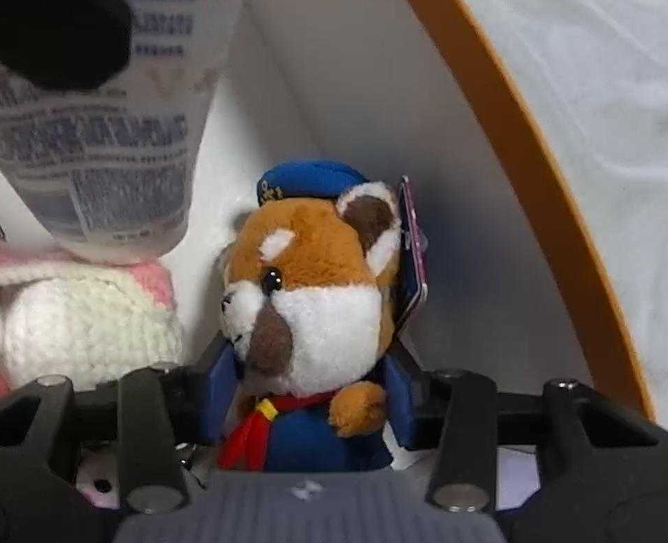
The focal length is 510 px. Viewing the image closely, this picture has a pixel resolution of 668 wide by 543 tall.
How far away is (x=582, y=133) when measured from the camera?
0.743 ft

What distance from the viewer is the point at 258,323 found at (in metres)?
0.11

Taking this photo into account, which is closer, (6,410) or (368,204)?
(6,410)

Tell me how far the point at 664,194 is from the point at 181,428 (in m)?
0.26

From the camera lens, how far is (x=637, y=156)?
23.4 cm

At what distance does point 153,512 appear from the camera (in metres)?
0.06

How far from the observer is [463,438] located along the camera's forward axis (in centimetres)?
7.4

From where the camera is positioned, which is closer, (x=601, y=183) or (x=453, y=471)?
(x=453, y=471)

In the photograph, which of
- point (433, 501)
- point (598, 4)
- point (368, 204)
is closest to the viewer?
point (433, 501)

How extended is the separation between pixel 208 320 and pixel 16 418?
9.7 centimetres

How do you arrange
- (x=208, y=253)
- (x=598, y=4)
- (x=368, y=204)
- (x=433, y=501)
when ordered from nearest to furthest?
(x=433, y=501) → (x=368, y=204) → (x=208, y=253) → (x=598, y=4)

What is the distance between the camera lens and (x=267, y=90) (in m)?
0.19

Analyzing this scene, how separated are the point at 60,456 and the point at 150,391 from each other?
0.02 metres

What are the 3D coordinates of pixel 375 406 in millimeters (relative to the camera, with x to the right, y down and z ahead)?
(9, 29, 110)

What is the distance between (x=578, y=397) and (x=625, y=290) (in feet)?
0.53

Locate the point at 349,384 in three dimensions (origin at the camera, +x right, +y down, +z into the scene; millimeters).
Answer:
(3, 25, 113)

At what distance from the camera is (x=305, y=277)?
111 millimetres

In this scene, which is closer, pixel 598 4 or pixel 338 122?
pixel 338 122

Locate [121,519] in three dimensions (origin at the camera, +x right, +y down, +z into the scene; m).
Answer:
(-0.026, 0.031, 0.055)

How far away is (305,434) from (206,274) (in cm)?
7.8

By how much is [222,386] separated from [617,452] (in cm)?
7.5

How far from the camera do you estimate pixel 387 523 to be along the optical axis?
56 mm

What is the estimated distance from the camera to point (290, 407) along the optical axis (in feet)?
0.38
